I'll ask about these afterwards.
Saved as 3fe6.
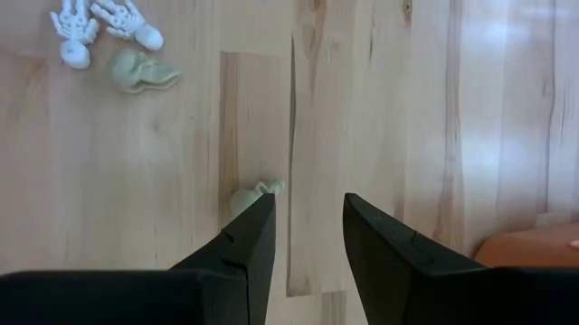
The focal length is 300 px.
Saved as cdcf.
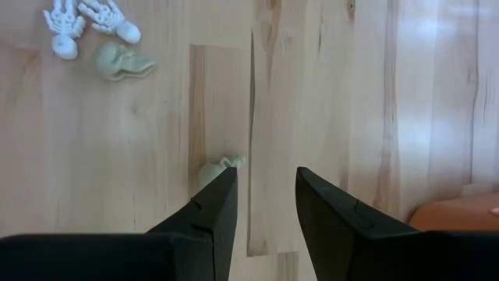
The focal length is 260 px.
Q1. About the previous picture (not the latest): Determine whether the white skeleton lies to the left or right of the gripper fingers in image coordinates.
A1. Left

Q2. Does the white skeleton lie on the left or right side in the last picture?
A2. Left

